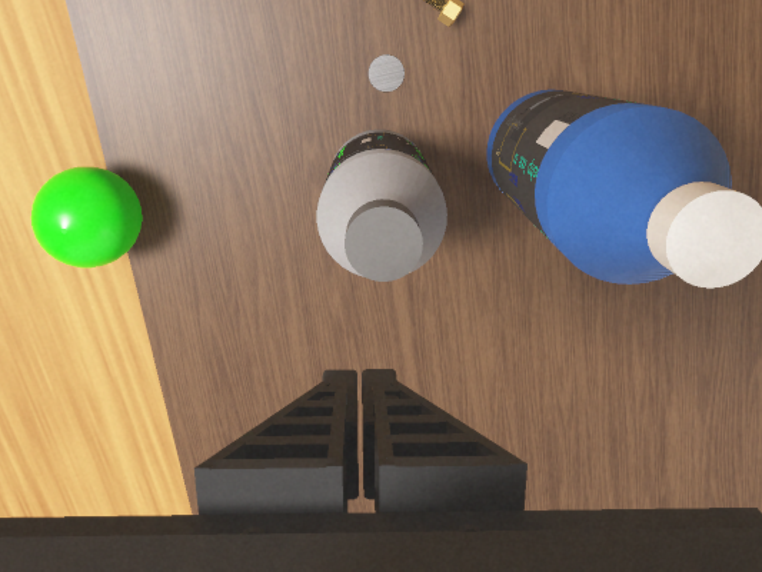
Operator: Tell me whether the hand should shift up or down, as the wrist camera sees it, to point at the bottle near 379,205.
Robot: up
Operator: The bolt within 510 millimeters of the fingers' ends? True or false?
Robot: True.
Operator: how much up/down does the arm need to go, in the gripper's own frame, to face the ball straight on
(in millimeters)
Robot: up by 3
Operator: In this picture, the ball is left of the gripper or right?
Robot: left
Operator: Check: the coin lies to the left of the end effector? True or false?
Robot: False.
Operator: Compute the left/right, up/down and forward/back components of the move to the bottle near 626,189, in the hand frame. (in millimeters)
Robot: right by 90, up by 40 and forward by 66
